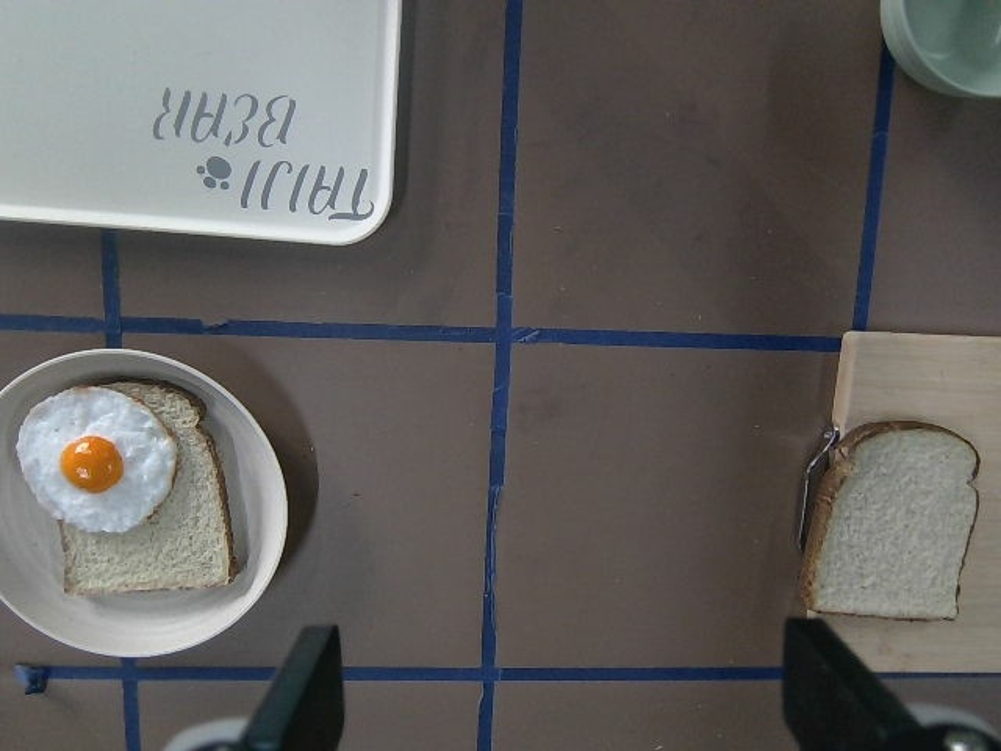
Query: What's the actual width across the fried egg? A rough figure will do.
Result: 9 cm
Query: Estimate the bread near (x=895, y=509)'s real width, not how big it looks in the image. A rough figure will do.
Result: 11 cm
